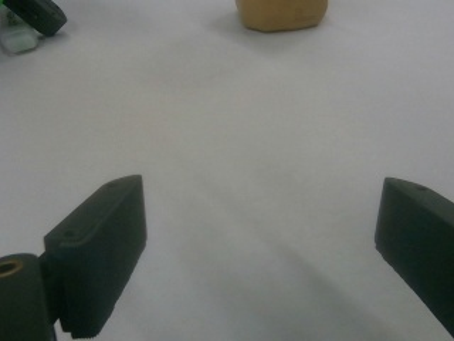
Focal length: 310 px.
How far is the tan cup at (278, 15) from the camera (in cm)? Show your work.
Actual span ≈ 7.1 cm
Endpoints: (240, 15), (324, 15)
Apparent span = 324 − 240 = 84 px
Distance from the camera = focal length × actual span / apparent span = 310 × 7.1 / 84 = 26.2 cm
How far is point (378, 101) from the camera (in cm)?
20.5
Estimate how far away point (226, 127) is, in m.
0.191
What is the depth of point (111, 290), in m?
0.075
